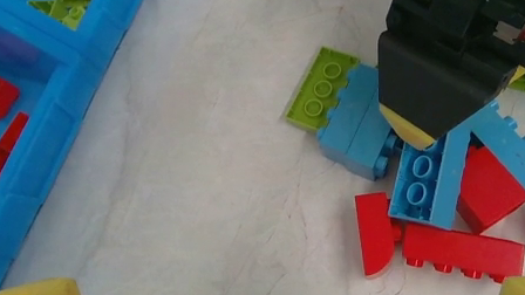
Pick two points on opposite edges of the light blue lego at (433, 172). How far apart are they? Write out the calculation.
True size ~ 3.5 cm
Opposite edges: (400, 165), (461, 178)
Apparent size = sqrt((461 - 400)**2 + (178 - 165)**2) = 62 px
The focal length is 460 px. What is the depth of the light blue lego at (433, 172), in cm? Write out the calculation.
Depth = focal length * true size / apparent size = 460 * 3.5 / 62 = 26.0 cm
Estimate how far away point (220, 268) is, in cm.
31.3
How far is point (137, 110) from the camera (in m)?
0.377
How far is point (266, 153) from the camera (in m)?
0.338
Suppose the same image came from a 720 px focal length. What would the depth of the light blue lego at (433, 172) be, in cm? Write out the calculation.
Depth = focal length * true size / apparent size = 720 * 3.5 / 62 = 40.6 cm
